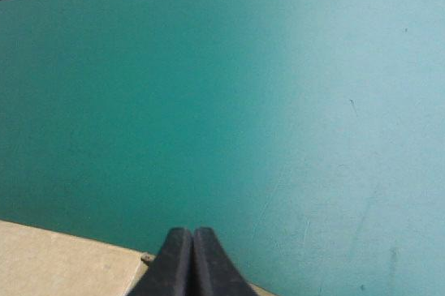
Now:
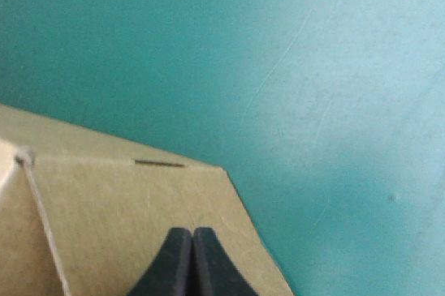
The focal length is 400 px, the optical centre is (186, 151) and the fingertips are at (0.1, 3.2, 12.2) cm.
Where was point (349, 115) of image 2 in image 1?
[322, 230]
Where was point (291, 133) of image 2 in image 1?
[285, 246]
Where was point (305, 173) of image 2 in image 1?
[300, 275]
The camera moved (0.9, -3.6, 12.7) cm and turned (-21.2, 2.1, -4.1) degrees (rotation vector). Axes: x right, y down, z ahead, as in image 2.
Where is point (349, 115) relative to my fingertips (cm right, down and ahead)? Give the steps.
Same point in image 1: (322, 230)
Lens distortion: small
With the camera's turn undone = (322, 230) rotated by (21.2, -2.1, 4.1) degrees = (304, 89)
Parallax in x = 304 - 349 = -45 px
Pixels from centre = 304 - 186 = 118 px
Depth = (focal length * move right - pixels from centre * move ahead) / parallax = (400 * 0.9 - 118 * 12.7) / (-45) = (360 - 1498.6) / (-45) = -1138.6 / (-45) = 25.3 cm
Right of the camera = (x - centre x) * depth / focal length = (349 - 186) * 25.3 / 400 = 10.3 cm
Down from the camera = (y - centre y) * depth / focal length = (115 - 151) * 25.3 / 400 = -2.3 cm
Offset = (right, down, depth) - fingertips = (10.3, -2.3, 25.3) - (0.1, 3.2, 12.2) = (10.2, -5.5, 13.1) cm
Between the fingers? no
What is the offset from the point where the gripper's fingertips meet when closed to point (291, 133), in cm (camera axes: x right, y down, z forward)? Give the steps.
Same point in image 1: (285, 246)
Lens distortion: small
With the camera's turn undone = (285, 246) rotated by (21.2, -2.1, 4.1) degrees = (266, 102)
Parallax in y = 102 - 133 = -31 px
Pixels from centre = 102 - 151 = -49 px
Depth = (focal length * move down - pixels from centre * move ahead) / parallax = (400 * (-3.6) - (-49) * 12.7) / (-31) = (-1440 - (-622.3)) / (-31) = -817.7 / (-31) = 26.4 cm
Right of the camera = (x - centre x) * depth / focal length = (291 - 186) * 26.4 / 400 = 6.9 cm
Down from the camera = (y - centre y) * depth / focal length = (133 - 151) * 26.4 / 400 = -1.2 cm
Offset = (right, down, depth) - fingertips = (6.9, -1.2, 26.4) - (0.1, 3.2, 12.2) = (6.8, -4.4, 14.2) cm
Between the fingers? no
